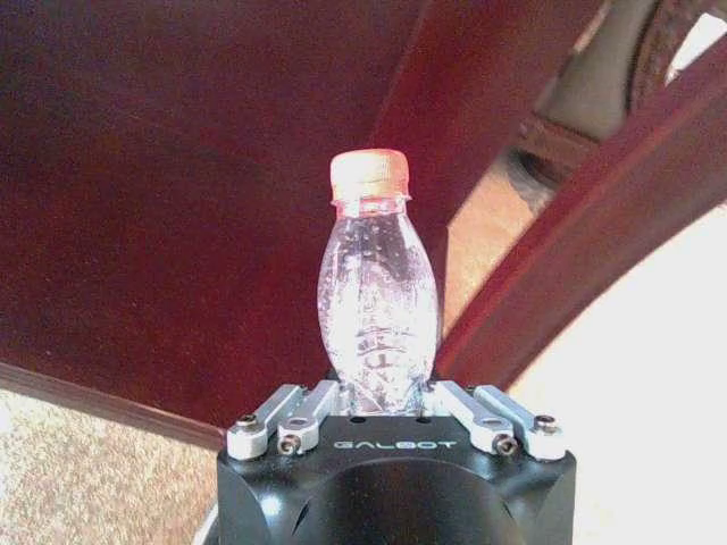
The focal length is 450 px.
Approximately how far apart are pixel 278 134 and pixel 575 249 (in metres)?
0.512

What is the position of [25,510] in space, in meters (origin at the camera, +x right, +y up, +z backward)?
(-0.343, -0.242, -0.454)

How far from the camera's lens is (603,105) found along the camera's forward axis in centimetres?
100.9

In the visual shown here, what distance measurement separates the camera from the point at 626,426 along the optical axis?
803mm

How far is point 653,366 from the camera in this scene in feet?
3.036

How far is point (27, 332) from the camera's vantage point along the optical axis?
48.7 centimetres

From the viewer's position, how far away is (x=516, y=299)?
1.127 ft

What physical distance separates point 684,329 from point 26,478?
4.143ft

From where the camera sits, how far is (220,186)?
0.708m

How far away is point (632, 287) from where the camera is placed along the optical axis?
42.04 inches

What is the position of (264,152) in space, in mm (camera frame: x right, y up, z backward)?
(-152, 197, -714)

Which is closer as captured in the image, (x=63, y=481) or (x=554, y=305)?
(x=554, y=305)

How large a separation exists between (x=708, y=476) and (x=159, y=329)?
3.143 feet

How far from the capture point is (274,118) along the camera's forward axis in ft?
2.185

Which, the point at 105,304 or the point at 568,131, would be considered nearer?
the point at 105,304

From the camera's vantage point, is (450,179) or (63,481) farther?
(450,179)

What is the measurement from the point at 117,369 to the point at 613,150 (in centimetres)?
51.6
